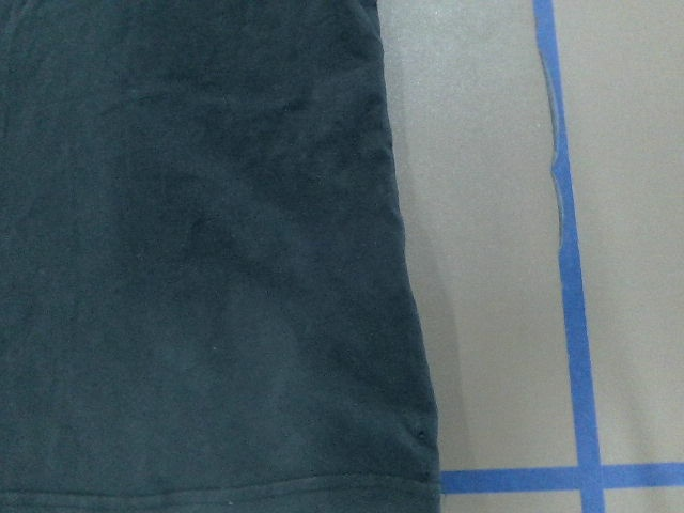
Looking at this photo, what's the depth of pixel column 563, row 278?
Seen from the camera, pixel column 563, row 278 lies at a depth of 23.0 centimeters.
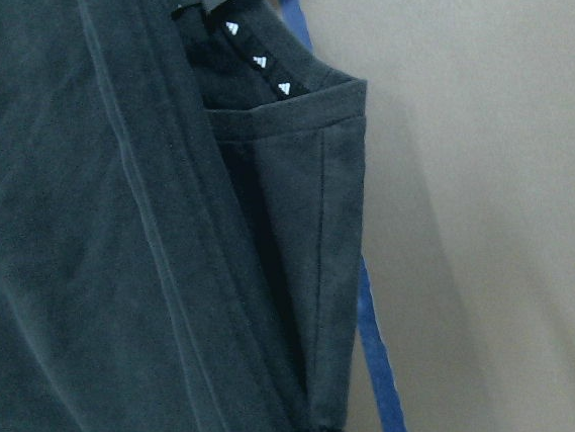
Looking at this photo, what's the depth of pixel column 387, row 389?
Seen from the camera, pixel column 387, row 389 lies at a depth of 19.7 centimeters.
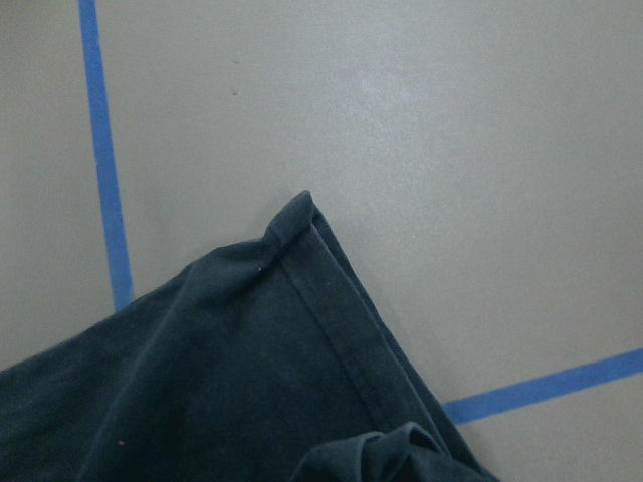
Looking at this photo, what's the depth of pixel column 609, row 377?
Seen from the camera, pixel column 609, row 377 lies at a depth of 21.0 centimeters.
